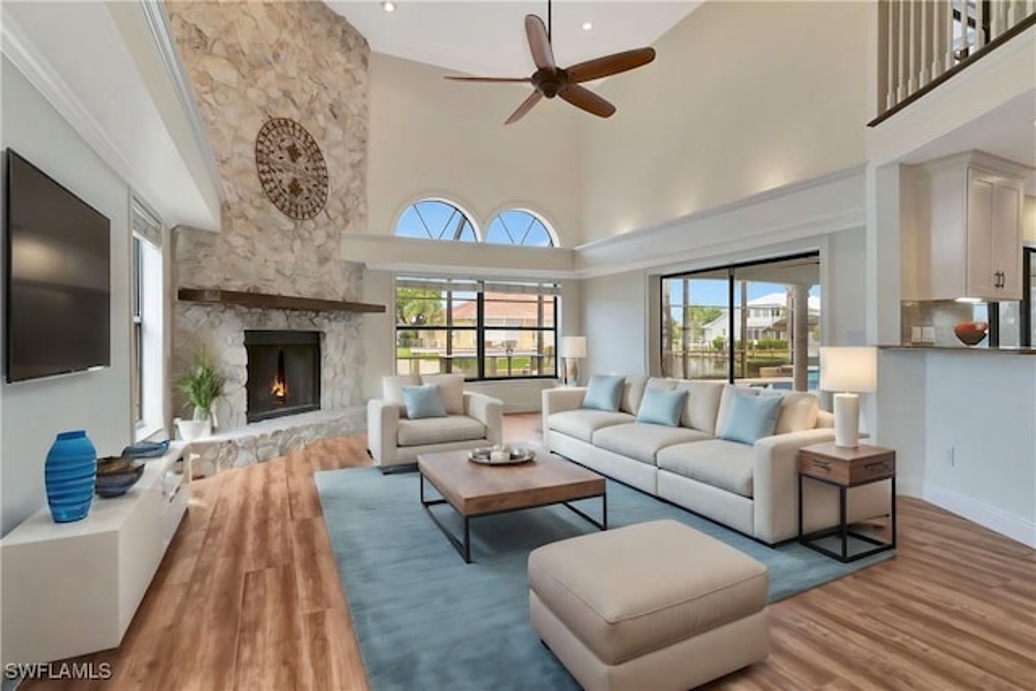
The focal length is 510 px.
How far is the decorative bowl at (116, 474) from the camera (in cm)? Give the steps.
Edges: (95, 476), (141, 476)
Actual span ≈ 23.2 cm
Apparent span = 141 − 95 = 46 px
Depth = focal length × actual span ÷ apparent span = 510 × 23.2 ÷ 46 = 257.2 cm
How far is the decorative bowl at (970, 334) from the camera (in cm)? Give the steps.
Edges: (954, 333), (987, 333)
Actual span ≈ 24.7 cm
Apparent span = 987 − 954 = 33 px
Depth = focal length × actual span ÷ apparent span = 510 × 24.7 ÷ 33 = 381.7 cm
